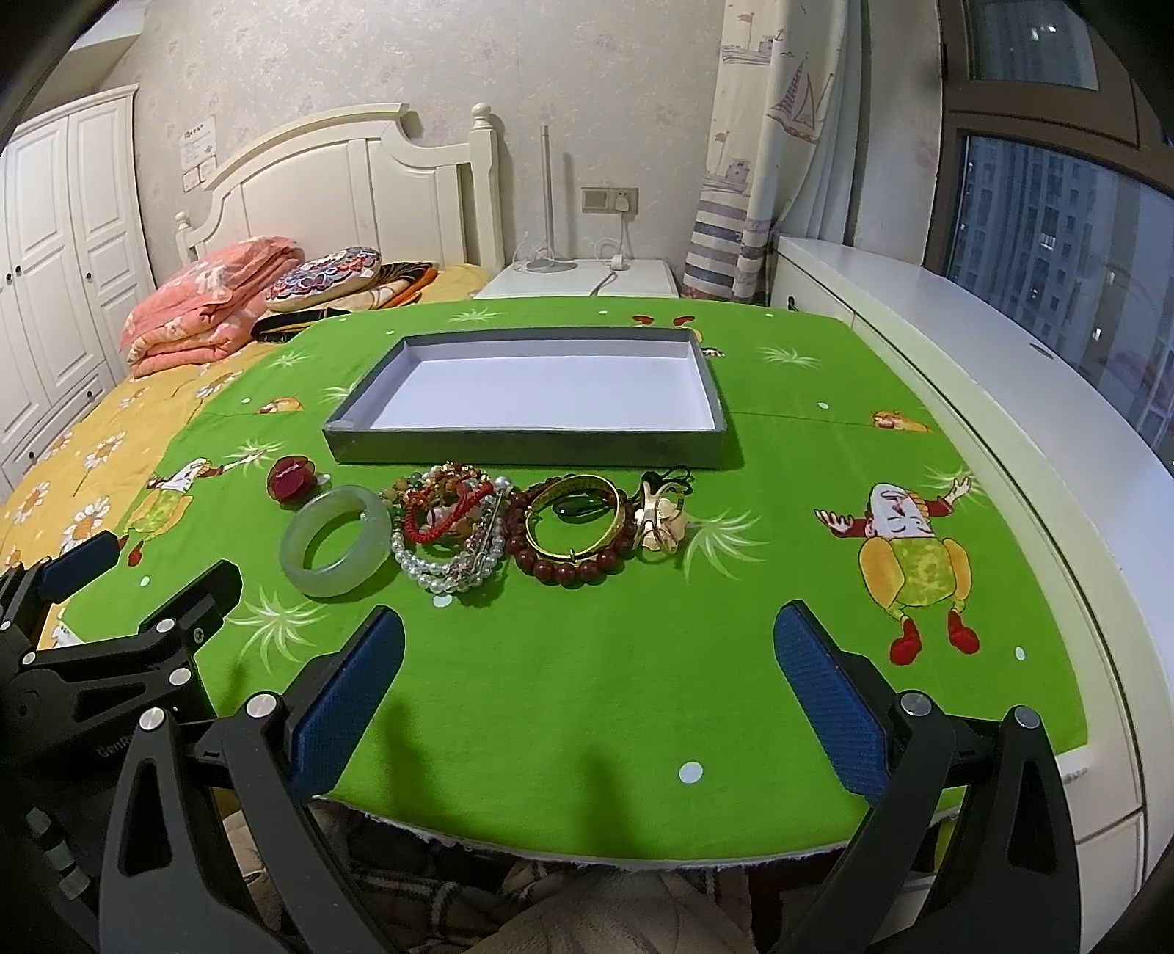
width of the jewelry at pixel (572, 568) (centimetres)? It measures about 7.2 centimetres.
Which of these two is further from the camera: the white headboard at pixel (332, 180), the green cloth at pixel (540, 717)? Probably the white headboard.
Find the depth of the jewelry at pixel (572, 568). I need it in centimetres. Estimated at 23.3 centimetres.
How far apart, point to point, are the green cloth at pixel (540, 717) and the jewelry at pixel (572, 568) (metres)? ~0.080 metres
